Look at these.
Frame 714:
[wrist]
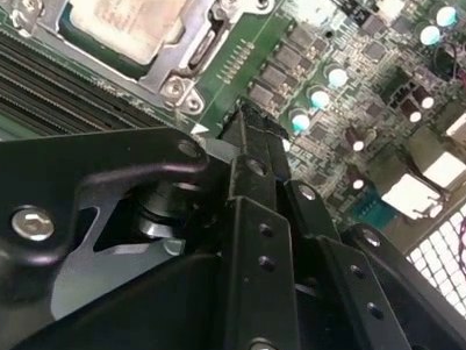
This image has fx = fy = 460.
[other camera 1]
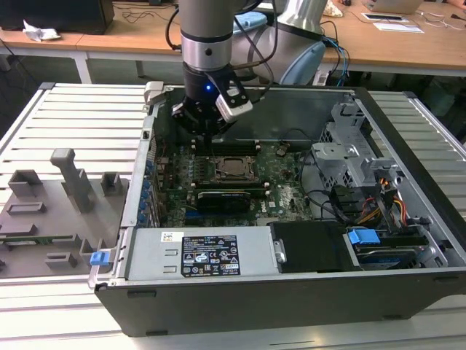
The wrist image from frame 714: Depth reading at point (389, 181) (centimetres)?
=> Approx. 21.2 centimetres
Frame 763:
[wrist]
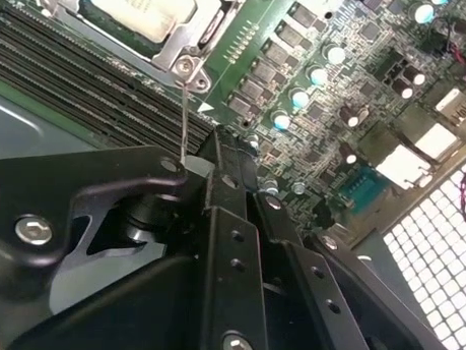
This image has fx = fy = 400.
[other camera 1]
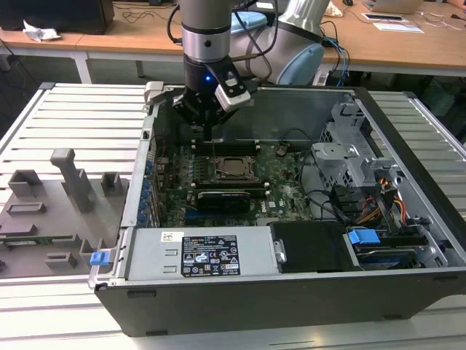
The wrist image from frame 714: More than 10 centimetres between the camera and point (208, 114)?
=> Yes
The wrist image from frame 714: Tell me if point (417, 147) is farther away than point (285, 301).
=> Yes
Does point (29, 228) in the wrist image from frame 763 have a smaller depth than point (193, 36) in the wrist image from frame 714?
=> Yes
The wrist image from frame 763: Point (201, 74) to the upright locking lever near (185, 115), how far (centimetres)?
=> Approx. 2.3 centimetres
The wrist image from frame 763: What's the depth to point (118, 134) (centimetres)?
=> Approx. 21.5 centimetres
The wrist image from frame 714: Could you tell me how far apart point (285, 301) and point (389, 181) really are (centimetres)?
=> Approx. 15.1 centimetres
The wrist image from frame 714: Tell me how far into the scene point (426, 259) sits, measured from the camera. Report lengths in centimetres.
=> Approx. 20.7 centimetres
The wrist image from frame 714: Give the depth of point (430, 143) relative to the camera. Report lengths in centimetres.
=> Approx. 21.0 centimetres
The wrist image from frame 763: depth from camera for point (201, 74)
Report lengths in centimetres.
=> Approx. 20.2 centimetres
